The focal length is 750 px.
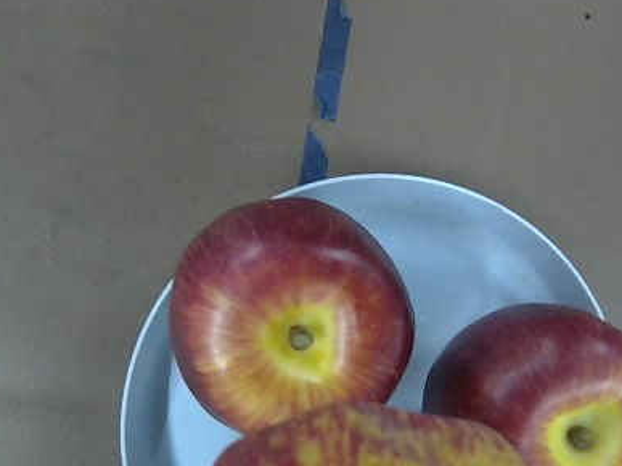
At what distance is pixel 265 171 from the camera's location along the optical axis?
0.28 m

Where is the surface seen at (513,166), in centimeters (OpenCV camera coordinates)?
(7.7, -2.5, 28.7)

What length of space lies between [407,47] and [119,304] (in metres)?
0.14

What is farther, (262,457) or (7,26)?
(7,26)

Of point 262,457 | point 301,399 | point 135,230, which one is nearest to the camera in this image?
point 262,457

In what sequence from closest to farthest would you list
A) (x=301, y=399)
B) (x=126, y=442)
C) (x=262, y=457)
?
1. (x=262, y=457)
2. (x=301, y=399)
3. (x=126, y=442)

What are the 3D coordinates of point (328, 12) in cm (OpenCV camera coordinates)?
(0.6, -8.1, 28.0)

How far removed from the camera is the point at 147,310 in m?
0.28

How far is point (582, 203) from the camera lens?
0.949ft

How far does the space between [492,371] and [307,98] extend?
12.1 centimetres

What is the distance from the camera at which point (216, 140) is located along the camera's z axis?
277mm

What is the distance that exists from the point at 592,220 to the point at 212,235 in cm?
15.5

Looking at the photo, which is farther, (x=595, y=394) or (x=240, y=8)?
(x=240, y=8)

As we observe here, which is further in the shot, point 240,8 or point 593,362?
point 240,8

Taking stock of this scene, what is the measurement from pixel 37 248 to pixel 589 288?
0.21m

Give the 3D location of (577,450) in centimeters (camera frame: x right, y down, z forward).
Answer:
(7.9, 6.5, 22.0)

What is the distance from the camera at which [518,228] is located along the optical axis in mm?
269

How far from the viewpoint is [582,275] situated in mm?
290

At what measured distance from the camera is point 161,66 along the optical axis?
275mm

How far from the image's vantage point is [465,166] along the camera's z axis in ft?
0.94

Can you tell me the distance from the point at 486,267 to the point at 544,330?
5.6 centimetres

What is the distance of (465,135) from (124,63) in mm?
129

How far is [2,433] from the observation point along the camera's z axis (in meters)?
0.27
